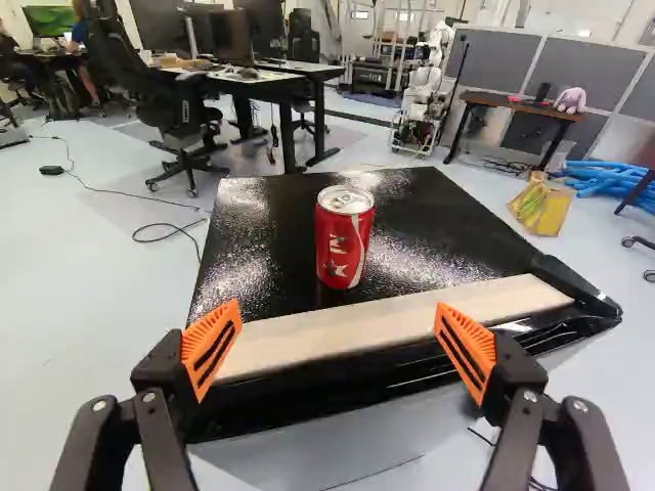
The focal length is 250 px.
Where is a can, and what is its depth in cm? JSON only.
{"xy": [345, 238], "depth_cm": 24.1}
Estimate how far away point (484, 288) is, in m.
0.29
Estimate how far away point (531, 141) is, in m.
2.64
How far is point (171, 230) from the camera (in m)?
1.57
